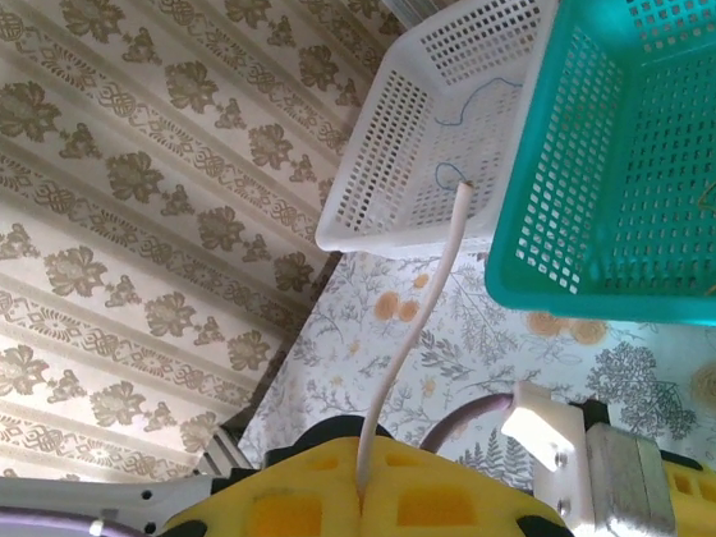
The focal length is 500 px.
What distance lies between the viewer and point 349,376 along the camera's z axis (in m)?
0.61

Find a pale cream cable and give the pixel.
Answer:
(432,301)

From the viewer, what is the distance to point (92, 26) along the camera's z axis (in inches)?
22.92

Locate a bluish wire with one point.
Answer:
(455, 171)

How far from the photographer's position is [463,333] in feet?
1.71

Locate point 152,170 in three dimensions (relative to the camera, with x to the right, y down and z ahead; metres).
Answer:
(-0.269, -0.128, 0.650)

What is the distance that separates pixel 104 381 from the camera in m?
0.67

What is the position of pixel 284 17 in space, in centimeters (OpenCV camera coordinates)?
(-10.5, -35.7, 70.7)

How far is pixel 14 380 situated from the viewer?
606 mm

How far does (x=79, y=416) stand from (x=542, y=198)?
63.1 centimetres

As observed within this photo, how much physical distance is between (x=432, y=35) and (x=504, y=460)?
21.27 inches

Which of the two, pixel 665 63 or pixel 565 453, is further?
pixel 665 63

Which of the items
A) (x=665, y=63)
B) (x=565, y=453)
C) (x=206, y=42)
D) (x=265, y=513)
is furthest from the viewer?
(x=206, y=42)

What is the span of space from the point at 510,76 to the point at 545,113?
0.23m

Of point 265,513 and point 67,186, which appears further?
point 67,186

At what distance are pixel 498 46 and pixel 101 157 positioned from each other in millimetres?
523

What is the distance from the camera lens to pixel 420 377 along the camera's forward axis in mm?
532

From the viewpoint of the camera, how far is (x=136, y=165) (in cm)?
63.8

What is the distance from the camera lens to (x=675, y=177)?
16.89 inches
